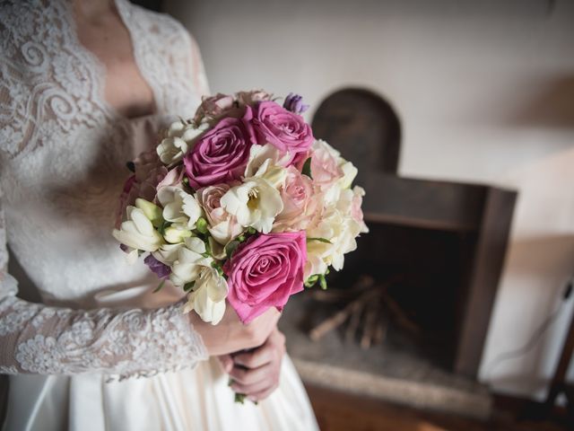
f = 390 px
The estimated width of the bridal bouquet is two hundred twenty-seven millimetres.
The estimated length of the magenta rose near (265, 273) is ninety millimetres.
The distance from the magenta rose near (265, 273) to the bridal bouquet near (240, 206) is sixty-two millimetres.
